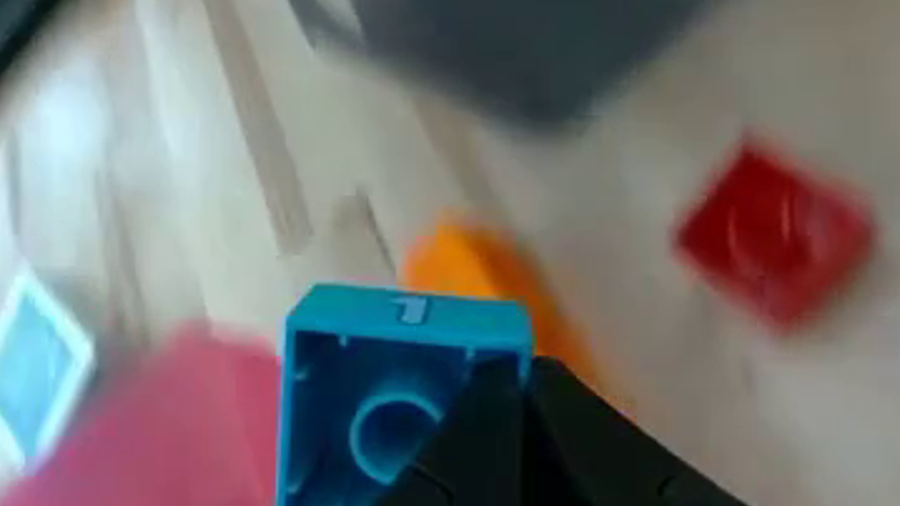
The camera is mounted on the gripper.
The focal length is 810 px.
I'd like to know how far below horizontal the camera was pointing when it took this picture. About 49 degrees
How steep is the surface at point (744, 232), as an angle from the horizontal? About 1 degree
